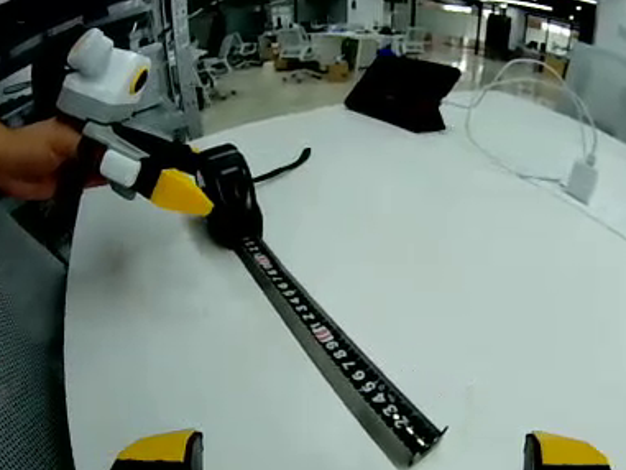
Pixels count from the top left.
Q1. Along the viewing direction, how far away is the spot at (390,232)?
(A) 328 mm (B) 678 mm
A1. A

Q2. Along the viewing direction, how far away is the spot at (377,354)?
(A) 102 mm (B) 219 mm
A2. B

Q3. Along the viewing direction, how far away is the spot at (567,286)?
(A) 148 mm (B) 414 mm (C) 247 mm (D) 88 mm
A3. C

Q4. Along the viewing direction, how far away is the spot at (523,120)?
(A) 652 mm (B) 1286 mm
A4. A

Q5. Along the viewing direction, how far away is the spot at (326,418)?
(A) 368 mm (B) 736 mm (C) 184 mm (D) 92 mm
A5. C

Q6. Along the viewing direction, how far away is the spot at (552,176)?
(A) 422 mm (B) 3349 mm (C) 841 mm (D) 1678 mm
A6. A

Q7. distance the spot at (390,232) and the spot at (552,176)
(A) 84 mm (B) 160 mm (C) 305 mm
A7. C

